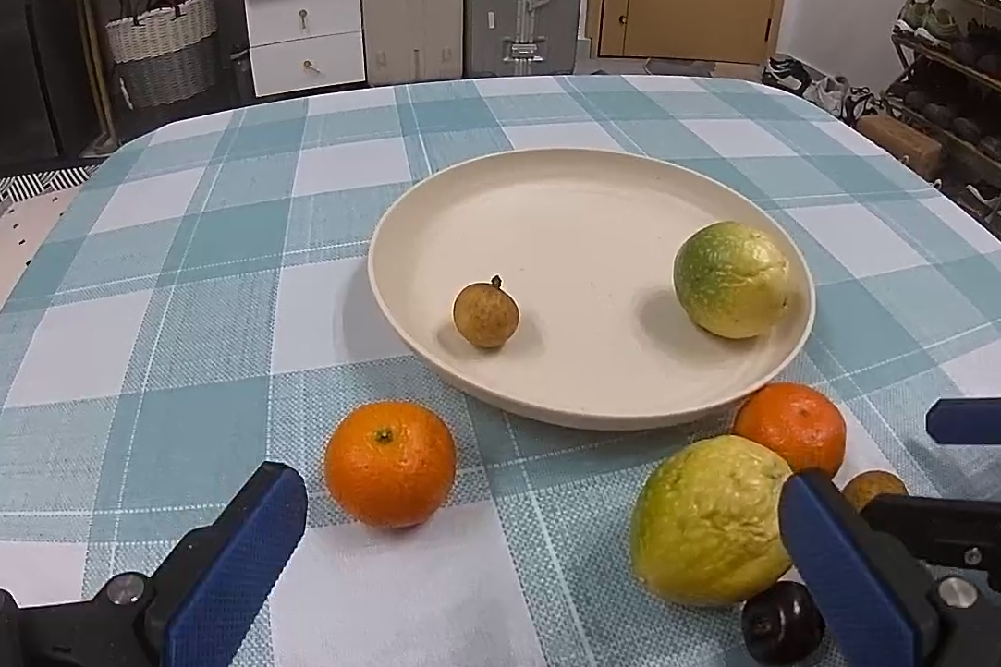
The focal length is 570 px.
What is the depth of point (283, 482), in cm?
9.9
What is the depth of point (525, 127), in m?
0.499
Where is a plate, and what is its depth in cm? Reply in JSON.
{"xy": [580, 235], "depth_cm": 35.4}
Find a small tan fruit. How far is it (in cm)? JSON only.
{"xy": [488, 314], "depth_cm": 25.8}
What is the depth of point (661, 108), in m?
0.565
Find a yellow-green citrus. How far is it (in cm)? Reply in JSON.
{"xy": [703, 527], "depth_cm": 15.4}
